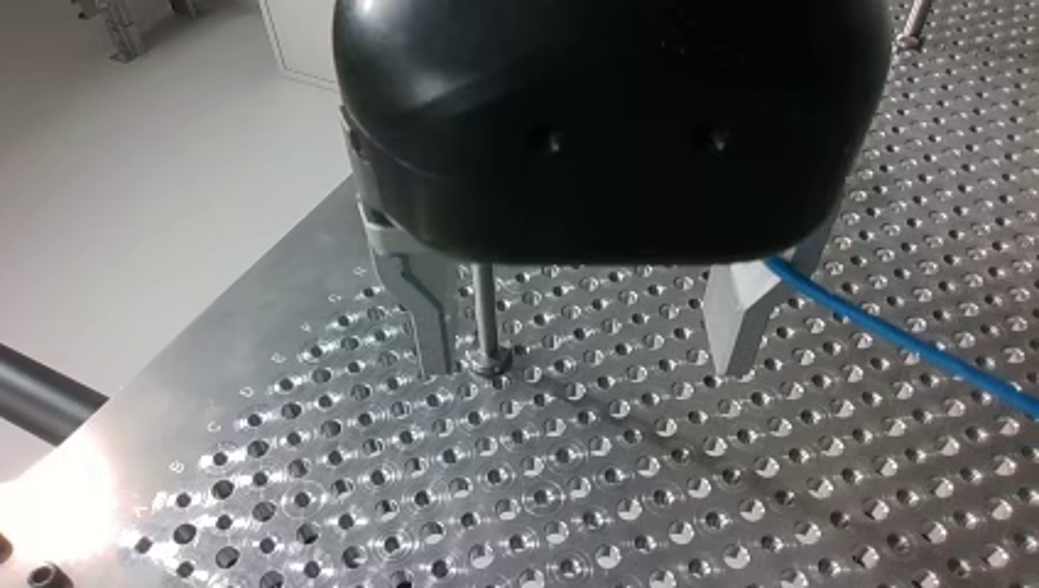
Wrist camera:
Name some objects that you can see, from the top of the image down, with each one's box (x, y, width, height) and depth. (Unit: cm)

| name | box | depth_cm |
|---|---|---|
| white cabinet | [260, 0, 76, 88] | 162.9 |
| metal post | [470, 265, 42, 110] | 31.8 |
| black tube | [0, 343, 108, 103] | 34.8 |

